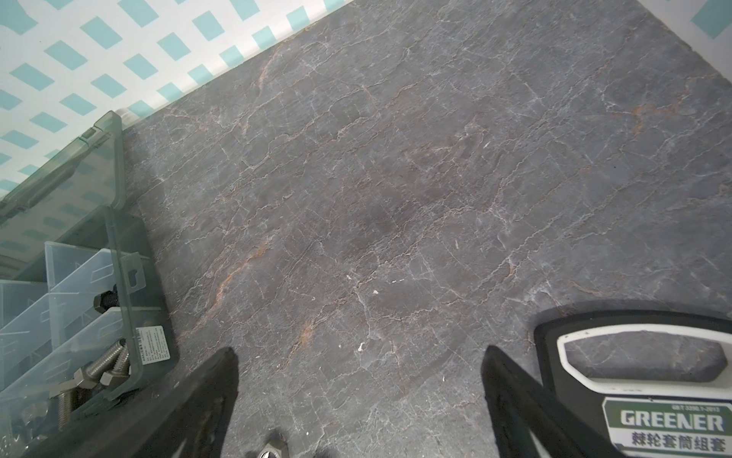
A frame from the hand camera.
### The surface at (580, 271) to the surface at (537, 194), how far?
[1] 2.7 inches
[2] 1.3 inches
1

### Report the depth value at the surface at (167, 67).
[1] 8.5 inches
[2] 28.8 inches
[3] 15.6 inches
3

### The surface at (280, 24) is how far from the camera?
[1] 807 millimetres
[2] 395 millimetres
2

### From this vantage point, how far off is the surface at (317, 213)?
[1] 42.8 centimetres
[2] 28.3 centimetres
2

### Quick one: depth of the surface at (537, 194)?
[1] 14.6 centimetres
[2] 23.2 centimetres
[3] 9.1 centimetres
2

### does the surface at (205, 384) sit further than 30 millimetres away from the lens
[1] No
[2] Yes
2

